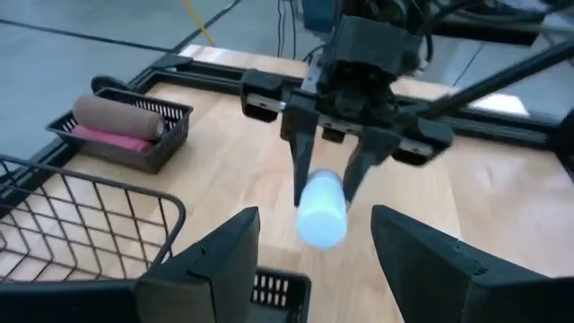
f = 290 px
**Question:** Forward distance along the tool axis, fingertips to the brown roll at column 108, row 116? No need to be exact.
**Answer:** 271 millimetres more.

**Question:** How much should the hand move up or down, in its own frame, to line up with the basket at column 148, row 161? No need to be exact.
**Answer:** It's 68 millimetres down in the gripper's frame.

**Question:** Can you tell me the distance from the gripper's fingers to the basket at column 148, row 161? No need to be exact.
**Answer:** That's about 327 millimetres.

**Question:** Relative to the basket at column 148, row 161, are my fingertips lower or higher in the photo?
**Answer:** The fingertips are lower in the photo.

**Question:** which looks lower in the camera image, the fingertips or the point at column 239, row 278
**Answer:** The point at column 239, row 278 is lower in the camera image.

